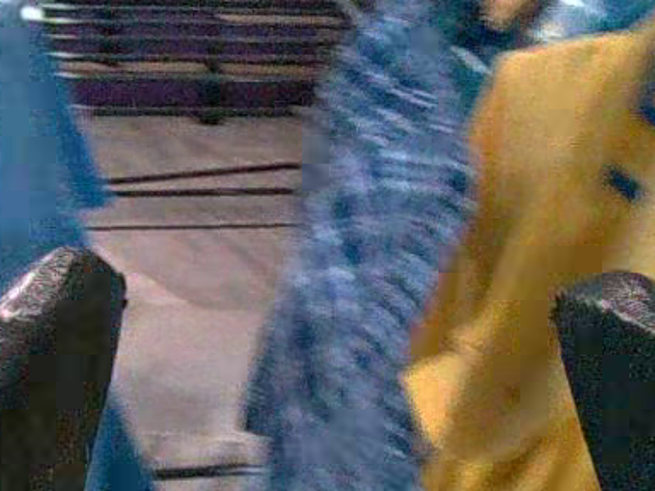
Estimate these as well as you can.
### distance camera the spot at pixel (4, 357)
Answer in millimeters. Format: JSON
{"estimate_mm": 65}

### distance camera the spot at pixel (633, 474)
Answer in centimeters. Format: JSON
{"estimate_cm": 8.5}

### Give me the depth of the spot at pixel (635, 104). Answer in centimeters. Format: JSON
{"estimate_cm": 36.3}

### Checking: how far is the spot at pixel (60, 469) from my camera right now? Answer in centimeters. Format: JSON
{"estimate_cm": 7.6}

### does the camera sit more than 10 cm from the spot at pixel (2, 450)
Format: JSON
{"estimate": false}

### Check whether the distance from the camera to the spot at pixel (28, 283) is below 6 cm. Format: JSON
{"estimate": false}

